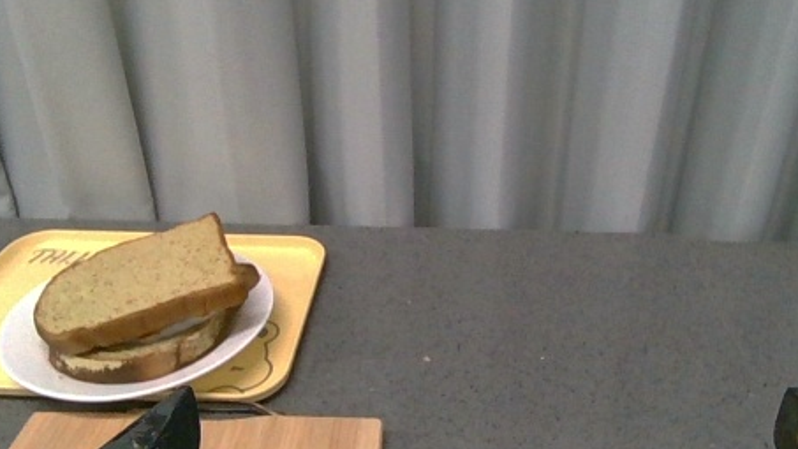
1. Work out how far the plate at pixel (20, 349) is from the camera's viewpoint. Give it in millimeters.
519 mm
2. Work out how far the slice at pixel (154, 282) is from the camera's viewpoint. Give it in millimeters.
506 mm
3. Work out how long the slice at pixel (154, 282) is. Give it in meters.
0.144 m
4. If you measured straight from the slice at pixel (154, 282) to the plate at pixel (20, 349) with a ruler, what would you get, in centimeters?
11.8 cm
